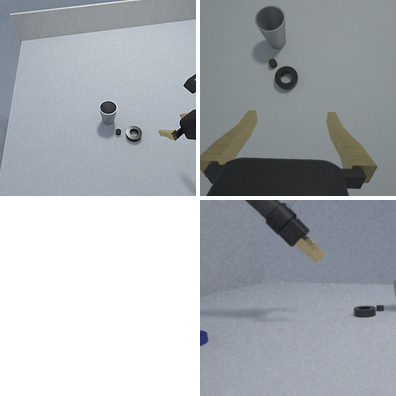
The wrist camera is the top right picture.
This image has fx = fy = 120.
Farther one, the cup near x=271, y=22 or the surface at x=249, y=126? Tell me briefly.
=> Probably the cup near x=271, y=22.
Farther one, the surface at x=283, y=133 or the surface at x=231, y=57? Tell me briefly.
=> Probably the surface at x=231, y=57.
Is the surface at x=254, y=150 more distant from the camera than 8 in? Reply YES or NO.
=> YES
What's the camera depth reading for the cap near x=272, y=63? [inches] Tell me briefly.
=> Estimated at 12.6 in.
